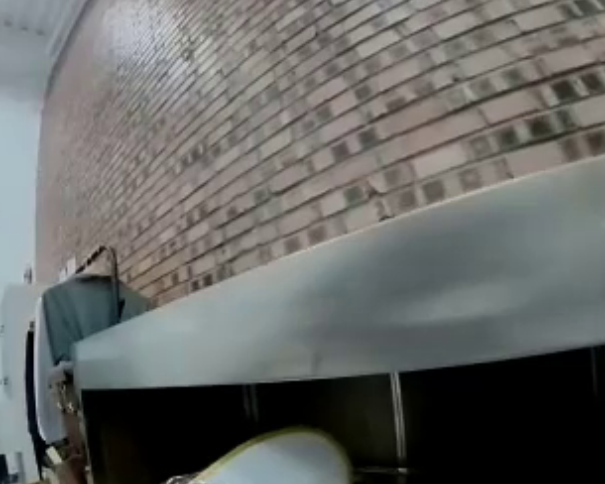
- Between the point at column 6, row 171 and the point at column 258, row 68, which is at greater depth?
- The point at column 6, row 171
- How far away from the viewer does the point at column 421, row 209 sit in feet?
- Approx. 0.5 ft
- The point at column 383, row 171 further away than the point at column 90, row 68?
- No
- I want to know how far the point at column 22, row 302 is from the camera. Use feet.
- Approx. 5.5 ft
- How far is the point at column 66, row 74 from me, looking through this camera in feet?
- Approx. 8.8 ft
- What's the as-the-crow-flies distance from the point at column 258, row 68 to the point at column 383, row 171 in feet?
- Approx. 1.9 ft
